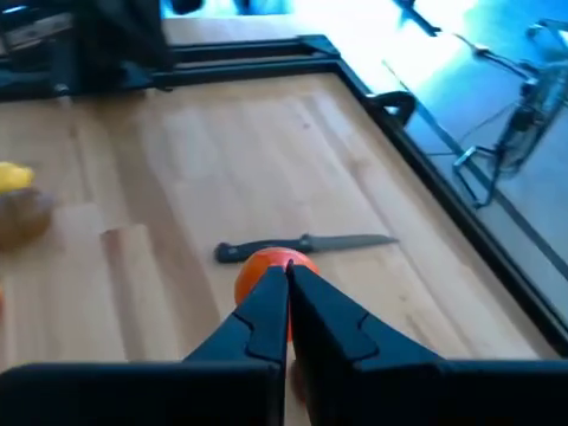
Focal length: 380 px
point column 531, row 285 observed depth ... 44.9 cm
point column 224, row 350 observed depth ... 5.9 cm
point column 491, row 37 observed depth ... 306.5 cm
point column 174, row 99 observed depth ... 51.8 cm
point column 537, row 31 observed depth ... 317.3 cm
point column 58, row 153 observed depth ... 41.9 cm
